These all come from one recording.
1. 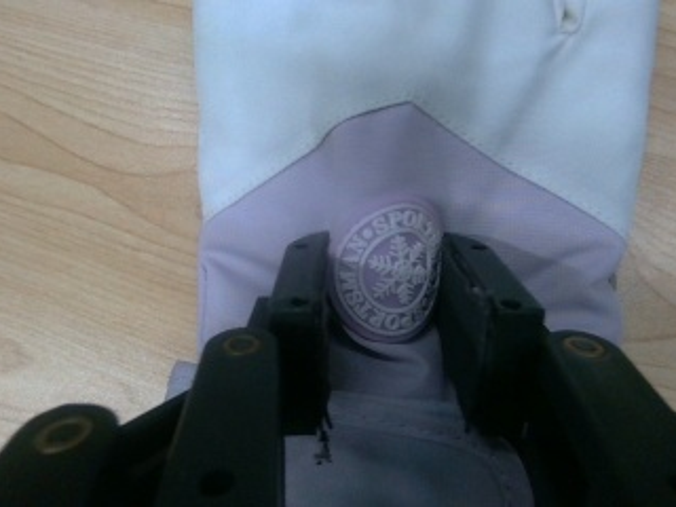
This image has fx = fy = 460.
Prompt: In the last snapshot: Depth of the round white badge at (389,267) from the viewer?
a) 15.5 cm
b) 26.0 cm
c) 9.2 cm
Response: c

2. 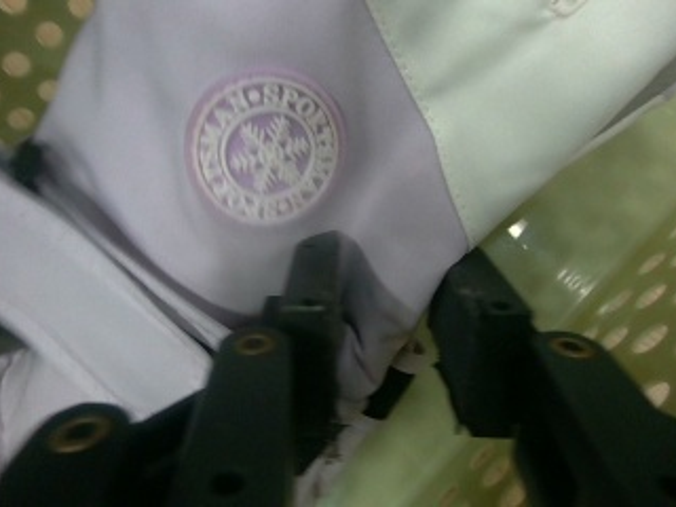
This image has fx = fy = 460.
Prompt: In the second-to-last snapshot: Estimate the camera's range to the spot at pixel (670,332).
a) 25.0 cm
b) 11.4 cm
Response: b

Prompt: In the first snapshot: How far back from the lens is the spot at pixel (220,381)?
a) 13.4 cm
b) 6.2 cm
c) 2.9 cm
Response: b

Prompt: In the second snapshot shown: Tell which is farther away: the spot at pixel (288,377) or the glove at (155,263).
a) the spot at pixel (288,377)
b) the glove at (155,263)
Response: b

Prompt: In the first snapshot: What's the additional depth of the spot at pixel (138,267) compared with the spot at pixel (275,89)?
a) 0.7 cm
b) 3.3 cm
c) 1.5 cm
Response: b

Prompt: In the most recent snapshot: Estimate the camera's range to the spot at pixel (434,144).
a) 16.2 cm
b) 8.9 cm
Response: b

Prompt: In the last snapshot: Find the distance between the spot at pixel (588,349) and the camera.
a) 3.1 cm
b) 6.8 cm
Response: b

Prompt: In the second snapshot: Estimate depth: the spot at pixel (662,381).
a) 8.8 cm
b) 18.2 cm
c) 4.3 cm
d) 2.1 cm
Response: a

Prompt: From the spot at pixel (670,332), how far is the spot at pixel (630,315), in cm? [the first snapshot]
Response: 1.2 cm

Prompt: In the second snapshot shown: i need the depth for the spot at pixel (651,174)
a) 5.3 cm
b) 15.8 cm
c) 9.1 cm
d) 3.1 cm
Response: b

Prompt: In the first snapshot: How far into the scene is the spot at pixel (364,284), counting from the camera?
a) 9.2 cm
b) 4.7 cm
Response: a

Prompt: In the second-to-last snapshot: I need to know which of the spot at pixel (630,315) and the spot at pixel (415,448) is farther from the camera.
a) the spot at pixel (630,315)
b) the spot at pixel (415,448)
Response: a

